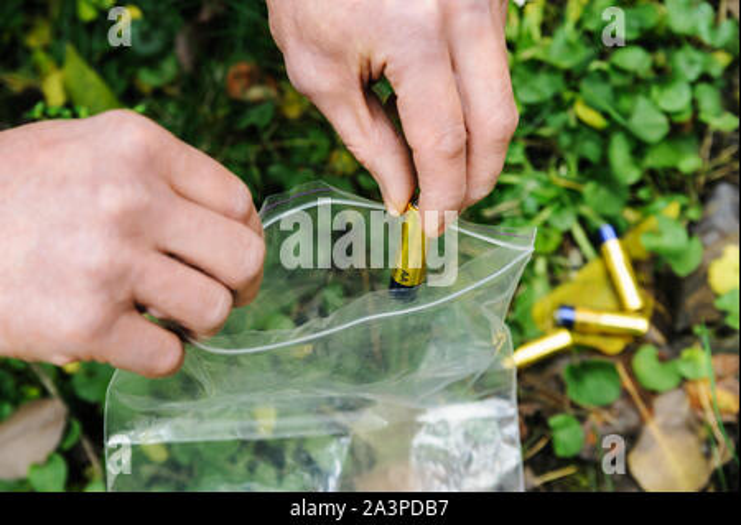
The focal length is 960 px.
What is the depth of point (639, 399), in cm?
55.4
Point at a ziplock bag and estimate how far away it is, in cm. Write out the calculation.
Position in the image: (340, 369)
Edges: (106, 445), (504, 313)
Apparent span = √((504 − 106)² + (445 − 313)²) = 419 px
Actual span ≈ 18.7 cm
Distance = focal length × actual span ÷ apparent span = 960 × 18.7 ÷ 419 = 42.8 cm
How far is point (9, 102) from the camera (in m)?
0.604
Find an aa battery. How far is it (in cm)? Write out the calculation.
Position in the image: (409, 255)
Edges: (404, 297), (415, 204)
Apparent span = √((415 − 404)² + (297 − 204)²) = 94 px
Actual span ≈ 3.9 cm
Distance = focal length × actual span ÷ apparent span = 960 × 3.9 ÷ 94 = 39.8 cm
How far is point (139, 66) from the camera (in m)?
0.605
